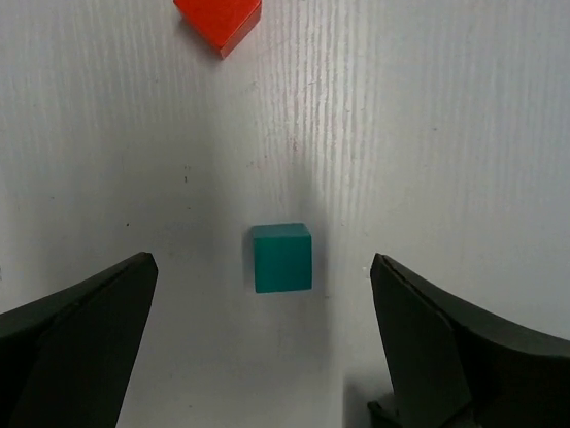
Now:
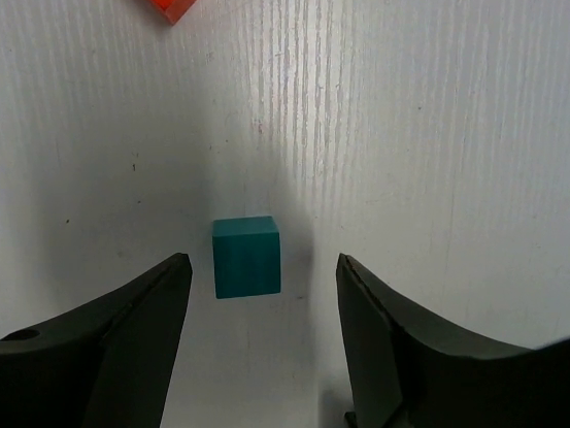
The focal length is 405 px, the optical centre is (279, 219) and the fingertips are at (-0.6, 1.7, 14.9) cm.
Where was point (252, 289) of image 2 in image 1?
[286, 285]
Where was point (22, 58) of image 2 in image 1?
[98, 87]
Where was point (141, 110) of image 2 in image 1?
[194, 130]
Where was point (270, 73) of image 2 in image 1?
[304, 99]
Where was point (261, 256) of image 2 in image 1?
[295, 257]
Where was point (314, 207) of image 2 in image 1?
[341, 216]
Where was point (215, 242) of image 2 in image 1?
[256, 244]
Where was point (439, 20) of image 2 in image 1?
[452, 53]
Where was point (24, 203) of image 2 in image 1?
[91, 208]
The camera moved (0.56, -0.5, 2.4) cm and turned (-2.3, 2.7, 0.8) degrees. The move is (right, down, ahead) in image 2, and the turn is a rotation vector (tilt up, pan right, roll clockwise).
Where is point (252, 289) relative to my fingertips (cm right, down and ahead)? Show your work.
Match in image 1: (286, 285)
Lens distortion: small
Without the rotation = (286, 285) rotated by (2.3, -2.7, -0.8) degrees = (268, 268)
Parallax in y = 268 - 289 = -21 px
Pixels from centre = 268 - 219 = 49 px
Depth = (focal length · move down - pixels from centre · move ahead) / parallax = (405 · (-0.5) - 49 · 2.4) / (-21) = (-202.5 - 117.6) / (-21) = -320.1 / (-21) = 15.2 cm
Right of the camera = (x - centre x) · depth / focal length = (252 - 279) · 15.2 / 405 = -1.0 cm
Down from the camera = (y - centre y) · depth / focal length = (289 - 219) · 15.2 / 405 = 2.6 cm
From the fingertips = (right, down, depth) - fingertips = (-1.0, 2.6, 15.2) - (-0.6, 1.7, 14.9) = (-0.4, 0.9, 0.3) cm
If I closed now, would that point be between the fingertips? yes
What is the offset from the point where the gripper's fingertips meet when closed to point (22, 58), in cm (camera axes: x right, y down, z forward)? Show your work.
Match in image 1: (98, 87)
Lens distortion: small
Without the rotation = (98, 87) rotated by (2.3, -2.7, -0.8) degrees = (70, 68)
Parallax in x = 70 - 22 = 48 px
Pixels from centre = 70 - 279 = -209 px
Depth = (focal length · move right - pixels from centre · move ahead) / parallax = (405 · 0.56 - (-209) · 2.4) / 48 = (226.8 - (-501.6)) / 48 = 728.4 / 48 = 15.2 cm
Right of the camera ≈ -9.8 cm
Down from the camera ≈ -6.1 cm
From the fingertips = (right, down, depth) - fingertips = (-9.8, -6.1, 15.2) - (-0.6, 1.7, 14.9) = (-9.2, -7.8, 0.3) cm
If I closed now, would that point be between the fingertips? no
